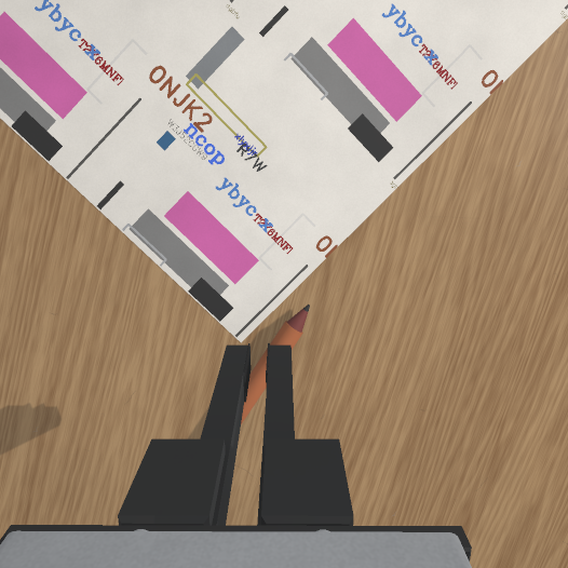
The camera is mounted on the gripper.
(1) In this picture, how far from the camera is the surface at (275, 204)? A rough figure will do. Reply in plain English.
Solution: Somewhere near 239 mm.
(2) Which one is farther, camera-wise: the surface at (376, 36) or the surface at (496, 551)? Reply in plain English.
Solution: My answer is the surface at (496, 551).
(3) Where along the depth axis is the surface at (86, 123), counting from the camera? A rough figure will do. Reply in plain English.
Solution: 226 mm or so.
